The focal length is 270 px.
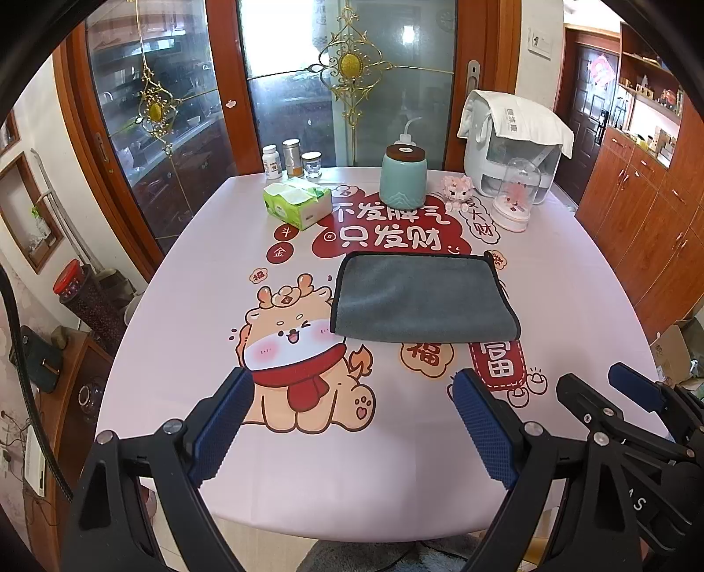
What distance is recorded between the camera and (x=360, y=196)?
0.66 meters

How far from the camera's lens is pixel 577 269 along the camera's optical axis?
478 millimetres

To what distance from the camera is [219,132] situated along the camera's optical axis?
720mm

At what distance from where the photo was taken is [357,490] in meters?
0.26

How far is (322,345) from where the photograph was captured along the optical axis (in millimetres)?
394

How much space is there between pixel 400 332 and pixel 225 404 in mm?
318

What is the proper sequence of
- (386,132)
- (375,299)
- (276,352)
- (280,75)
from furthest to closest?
(386,132), (280,75), (375,299), (276,352)

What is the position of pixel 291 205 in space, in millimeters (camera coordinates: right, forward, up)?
(-123, 529, 193)

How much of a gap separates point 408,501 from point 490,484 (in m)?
0.11

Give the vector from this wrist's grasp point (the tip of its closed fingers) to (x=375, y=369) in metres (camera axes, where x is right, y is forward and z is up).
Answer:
(0.036, 0.236, -0.064)

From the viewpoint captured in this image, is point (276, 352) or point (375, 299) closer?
point (276, 352)

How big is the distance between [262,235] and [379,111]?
0.52 metres

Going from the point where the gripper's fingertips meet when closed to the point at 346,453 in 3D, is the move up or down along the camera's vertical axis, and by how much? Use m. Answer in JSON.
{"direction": "down", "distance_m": 0.157}

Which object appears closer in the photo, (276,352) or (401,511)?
(401,511)

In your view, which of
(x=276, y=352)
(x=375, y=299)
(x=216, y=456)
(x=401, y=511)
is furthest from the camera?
(x=375, y=299)

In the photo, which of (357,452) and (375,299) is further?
(375,299)

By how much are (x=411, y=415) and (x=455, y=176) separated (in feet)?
2.35

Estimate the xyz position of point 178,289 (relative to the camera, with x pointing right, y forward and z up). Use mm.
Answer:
(-354, 479, 19)

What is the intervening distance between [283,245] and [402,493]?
1.602 ft

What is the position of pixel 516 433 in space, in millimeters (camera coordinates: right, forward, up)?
(54, 68, -44)

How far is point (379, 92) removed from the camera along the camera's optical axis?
0.61m

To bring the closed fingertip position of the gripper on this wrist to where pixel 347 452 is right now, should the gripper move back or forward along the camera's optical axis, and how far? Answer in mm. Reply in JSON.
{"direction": "forward", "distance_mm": 165}

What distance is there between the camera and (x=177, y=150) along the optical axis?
0.75m

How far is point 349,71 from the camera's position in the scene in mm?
555

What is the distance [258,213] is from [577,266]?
0.81 metres

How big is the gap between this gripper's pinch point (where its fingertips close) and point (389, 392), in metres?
0.24

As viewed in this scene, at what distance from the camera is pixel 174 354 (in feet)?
1.26
